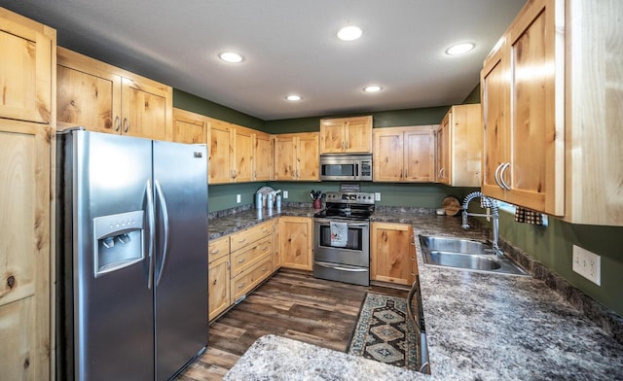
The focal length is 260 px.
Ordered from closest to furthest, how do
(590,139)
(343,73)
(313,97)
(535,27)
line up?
(590,139)
(535,27)
(343,73)
(313,97)

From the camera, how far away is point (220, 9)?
4.84ft

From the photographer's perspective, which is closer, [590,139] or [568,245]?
[590,139]

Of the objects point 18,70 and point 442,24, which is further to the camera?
point 442,24

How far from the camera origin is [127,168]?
150cm

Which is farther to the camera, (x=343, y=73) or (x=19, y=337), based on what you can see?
(x=343, y=73)

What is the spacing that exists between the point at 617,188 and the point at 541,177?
6.1 inches

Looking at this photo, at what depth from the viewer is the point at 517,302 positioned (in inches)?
47.4

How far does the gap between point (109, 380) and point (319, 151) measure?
3229mm

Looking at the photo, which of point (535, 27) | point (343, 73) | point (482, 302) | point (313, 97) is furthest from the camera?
point (313, 97)

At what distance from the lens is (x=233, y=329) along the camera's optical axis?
2.45 meters

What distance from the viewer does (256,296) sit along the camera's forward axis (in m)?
3.08

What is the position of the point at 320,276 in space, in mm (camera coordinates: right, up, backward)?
(127, -1187, -3580)

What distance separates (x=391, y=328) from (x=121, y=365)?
2.09 m

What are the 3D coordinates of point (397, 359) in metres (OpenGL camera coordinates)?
(0.67, -1.31, -2.02)

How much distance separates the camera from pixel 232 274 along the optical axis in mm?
2760

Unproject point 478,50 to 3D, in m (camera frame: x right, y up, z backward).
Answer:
(1.26, 1.06, -1.97)

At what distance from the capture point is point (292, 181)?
4.44 meters

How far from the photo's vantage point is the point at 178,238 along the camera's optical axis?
186 centimetres

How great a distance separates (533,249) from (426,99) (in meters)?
2.28

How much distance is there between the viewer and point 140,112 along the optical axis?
2.01 m

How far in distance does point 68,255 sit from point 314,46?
1969 millimetres

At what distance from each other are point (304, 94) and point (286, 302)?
2407 mm
